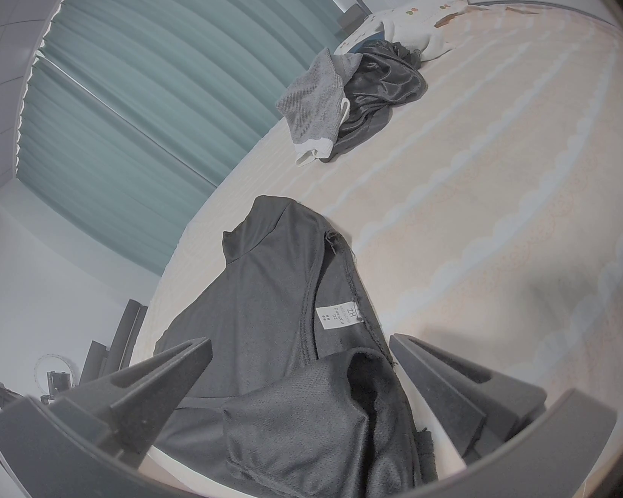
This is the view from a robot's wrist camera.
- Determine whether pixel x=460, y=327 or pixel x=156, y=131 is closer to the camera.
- Pixel x=460, y=327 is closest.
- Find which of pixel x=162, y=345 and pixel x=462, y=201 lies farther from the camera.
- Pixel x=162, y=345 is the farther one.
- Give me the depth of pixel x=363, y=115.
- 27.3cm from the camera.
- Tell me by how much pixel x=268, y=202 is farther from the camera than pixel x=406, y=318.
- About 24.1cm.
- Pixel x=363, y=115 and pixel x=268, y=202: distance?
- Estimated: 23.0cm.
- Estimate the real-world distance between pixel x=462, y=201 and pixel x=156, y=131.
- 184.1cm
